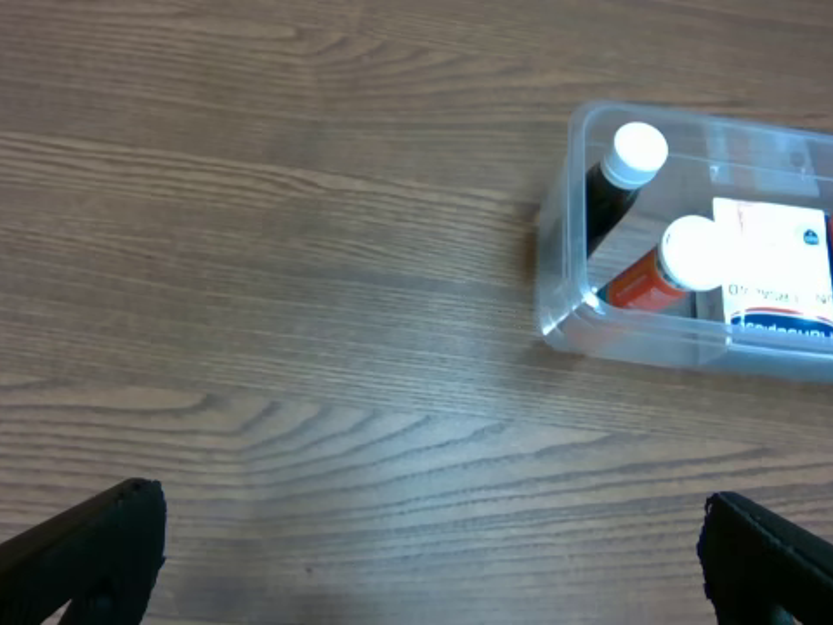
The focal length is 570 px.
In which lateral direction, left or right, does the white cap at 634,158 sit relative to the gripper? right
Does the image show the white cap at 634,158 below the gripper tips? no
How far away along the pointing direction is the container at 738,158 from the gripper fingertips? approximately 28.7cm
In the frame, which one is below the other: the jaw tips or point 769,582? point 769,582
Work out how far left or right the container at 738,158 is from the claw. right by 19.2cm
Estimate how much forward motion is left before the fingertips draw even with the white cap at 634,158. approximately 22.5cm
